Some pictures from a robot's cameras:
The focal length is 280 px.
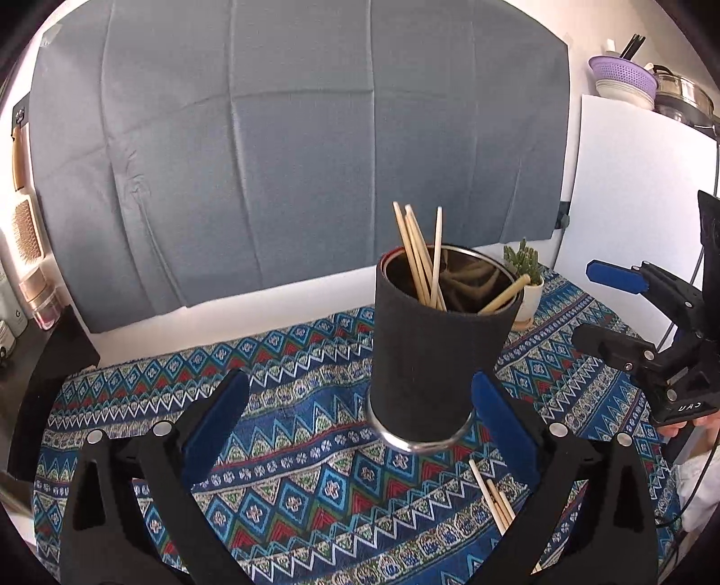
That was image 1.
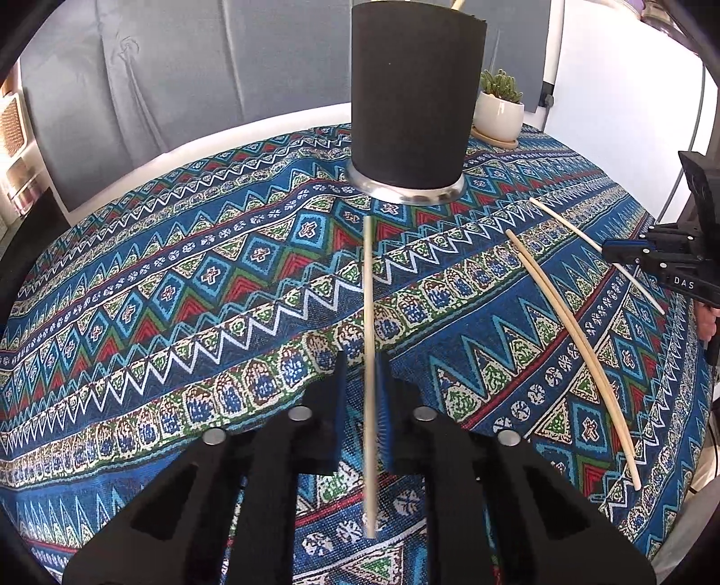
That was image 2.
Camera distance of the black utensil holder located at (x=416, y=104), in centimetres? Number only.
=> 15.9
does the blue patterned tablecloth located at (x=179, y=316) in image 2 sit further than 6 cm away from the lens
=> Yes
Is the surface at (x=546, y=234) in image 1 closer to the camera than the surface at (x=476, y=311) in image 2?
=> No
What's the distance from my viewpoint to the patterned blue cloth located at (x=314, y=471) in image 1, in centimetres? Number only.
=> 21.3
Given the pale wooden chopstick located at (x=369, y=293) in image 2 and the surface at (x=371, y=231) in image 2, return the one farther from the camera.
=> surface at (x=371, y=231) in image 2
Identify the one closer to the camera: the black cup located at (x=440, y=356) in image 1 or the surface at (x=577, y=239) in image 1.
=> black cup located at (x=440, y=356) in image 1
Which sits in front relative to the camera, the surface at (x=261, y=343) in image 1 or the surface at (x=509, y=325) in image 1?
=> surface at (x=509, y=325) in image 1
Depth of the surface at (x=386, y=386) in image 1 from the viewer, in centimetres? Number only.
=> 21.2
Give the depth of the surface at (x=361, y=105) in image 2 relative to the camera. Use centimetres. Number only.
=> 18.0
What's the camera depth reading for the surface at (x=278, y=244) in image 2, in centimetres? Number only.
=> 18.7
